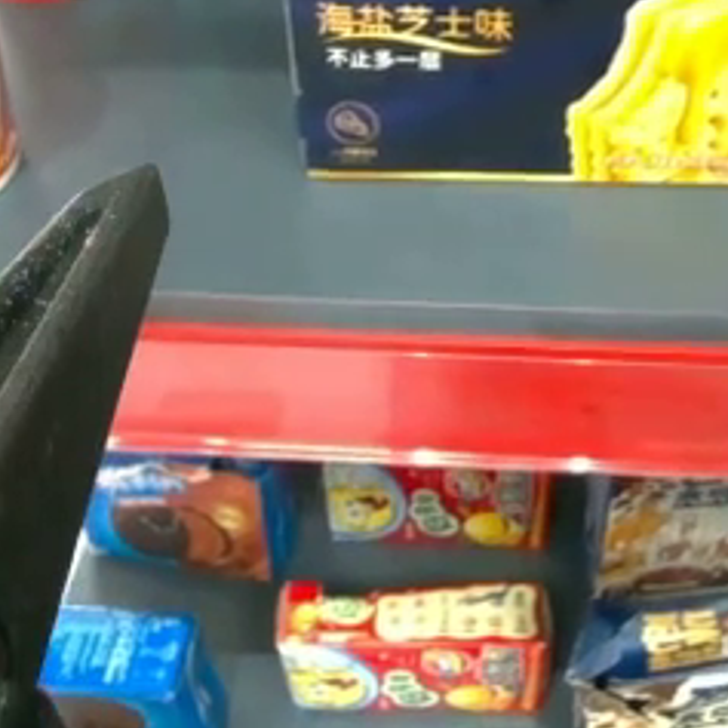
Would the blue cracker box located at column 130, row 683 appear on the right or left if this photo were shown mirrored?
right
If this photo were printed on thin paper and viewed from the back against a light, which side would the red shelf lip be on, right or left?
left
If the camera rolled a full turn around its lens axis, which side of the image would the blue cracker box located at column 130, row 683 be on, left or right?
left
